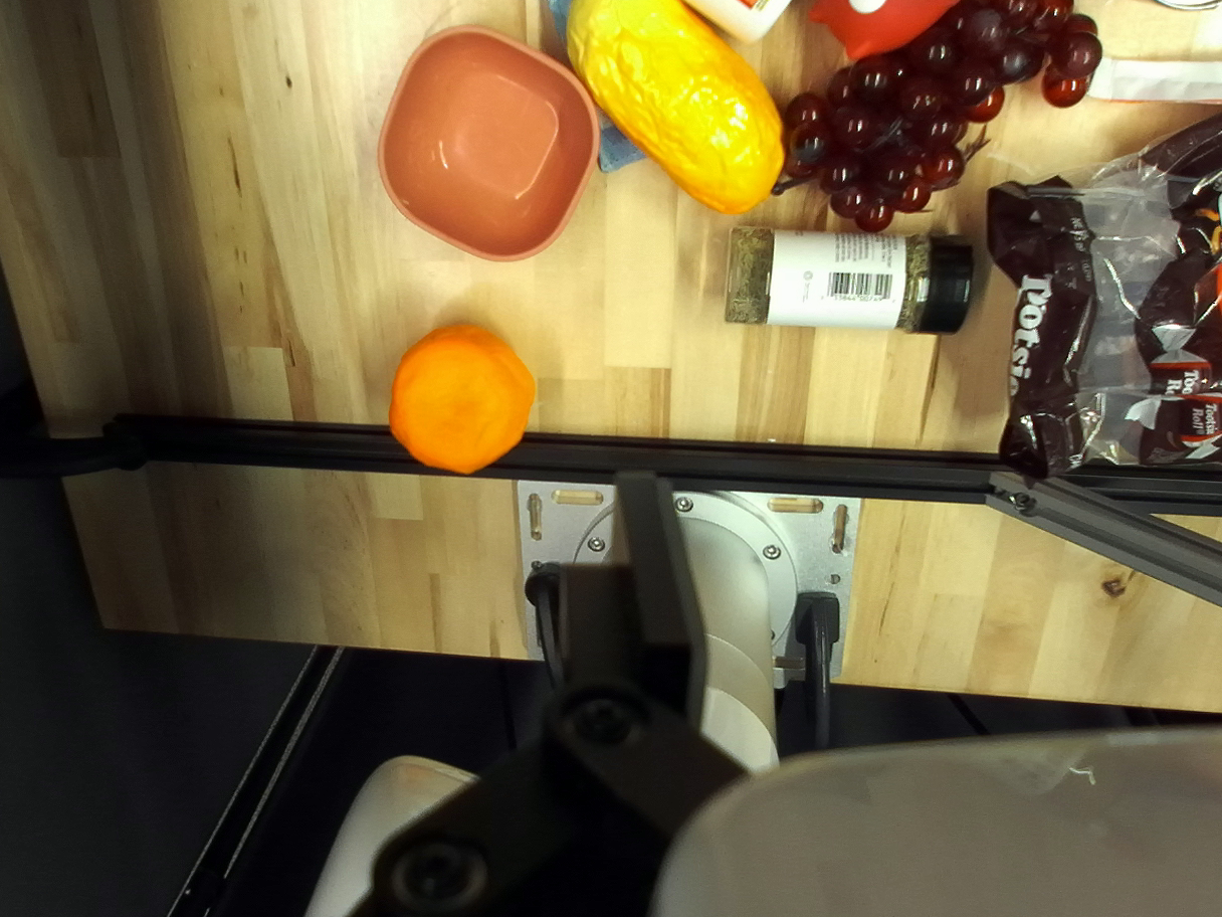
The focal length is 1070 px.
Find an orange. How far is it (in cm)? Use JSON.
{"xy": [464, 381], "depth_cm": 51.7}
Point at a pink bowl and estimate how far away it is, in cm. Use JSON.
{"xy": [490, 136], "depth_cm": 49.7}
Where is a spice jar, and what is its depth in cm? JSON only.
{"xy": [812, 280], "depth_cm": 47.3}
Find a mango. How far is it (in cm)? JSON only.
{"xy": [671, 83], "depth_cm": 43.8}
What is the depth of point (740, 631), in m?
0.483
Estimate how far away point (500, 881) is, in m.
0.092
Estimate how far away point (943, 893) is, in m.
0.068
